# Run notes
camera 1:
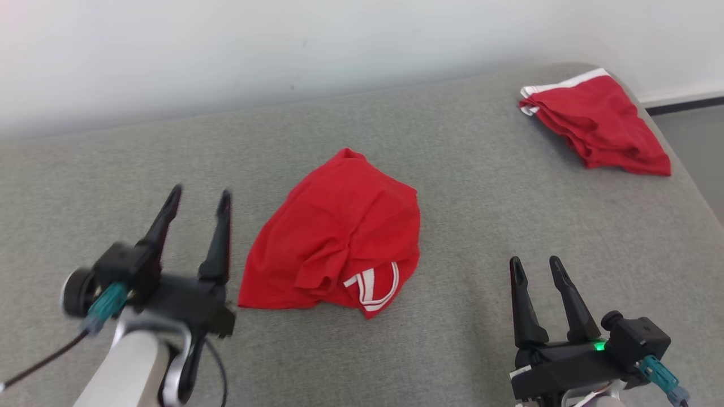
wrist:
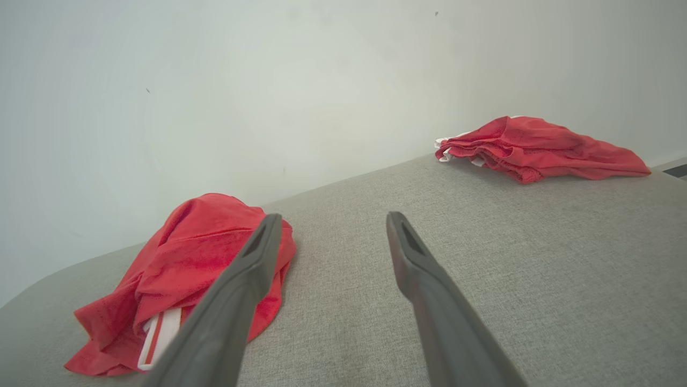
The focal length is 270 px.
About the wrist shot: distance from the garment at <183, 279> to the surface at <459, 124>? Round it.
Roughly 23 in.

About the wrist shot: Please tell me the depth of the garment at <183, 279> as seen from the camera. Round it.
It's 8 in away.

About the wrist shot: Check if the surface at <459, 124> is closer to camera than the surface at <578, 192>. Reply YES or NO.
NO

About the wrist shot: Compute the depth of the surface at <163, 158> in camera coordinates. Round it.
Close to 22 in.

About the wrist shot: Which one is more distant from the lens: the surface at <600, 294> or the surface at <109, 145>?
The surface at <109, 145>, by depth.

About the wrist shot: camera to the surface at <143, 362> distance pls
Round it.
It's roughly 7 in from the lens.

